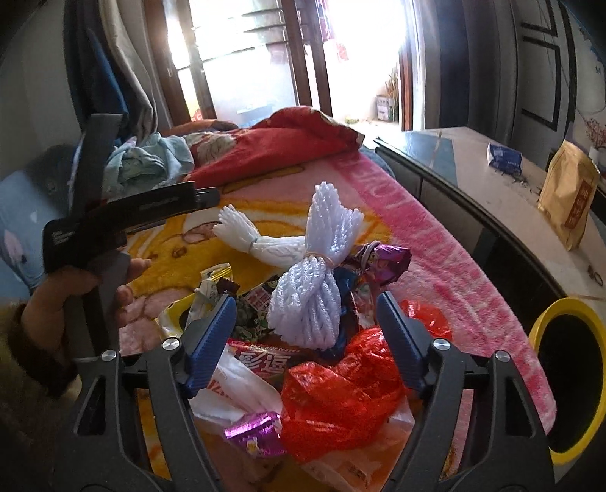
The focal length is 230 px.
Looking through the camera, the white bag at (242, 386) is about 0.12m away.
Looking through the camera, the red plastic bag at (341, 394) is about 0.10m away.
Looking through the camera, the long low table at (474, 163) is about 0.67m away.
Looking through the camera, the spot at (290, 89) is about 1.33m away.
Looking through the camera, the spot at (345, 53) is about 1.72m away.
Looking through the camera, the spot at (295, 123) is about 0.49m away.
